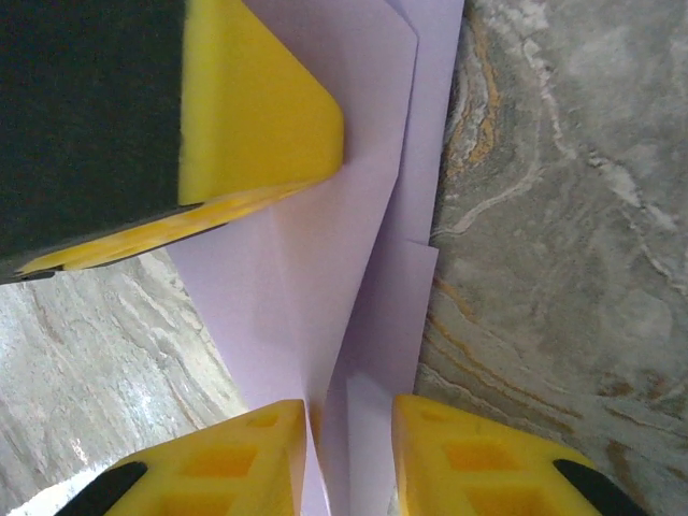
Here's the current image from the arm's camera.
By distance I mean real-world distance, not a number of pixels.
### Please estimate how far point (96, 342) lies from point (30, 473).
12.7 cm

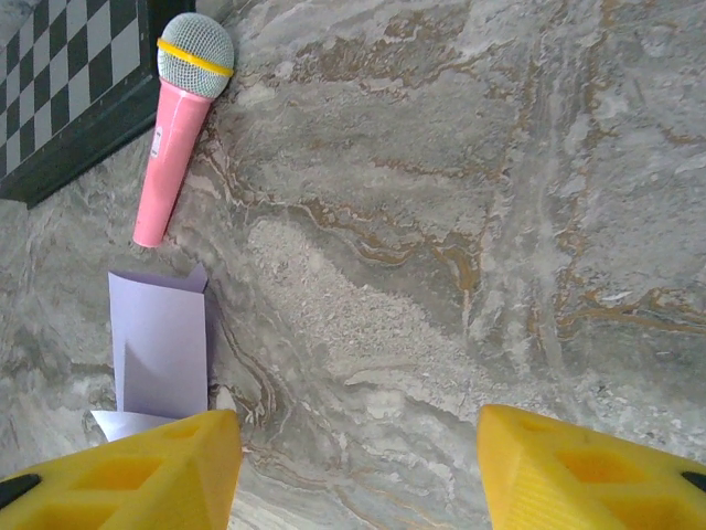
### Please estimate how far point (234, 210) lies from point (453, 106).
17.2 cm

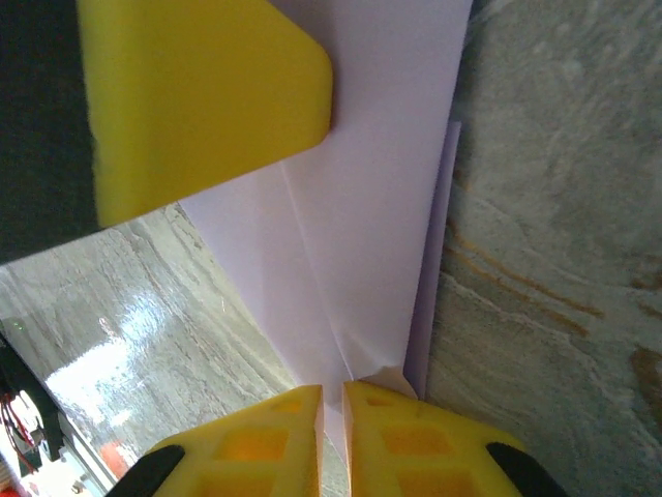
### Please estimate how far point (264, 232) lies from point (437, 169).
4.4 cm

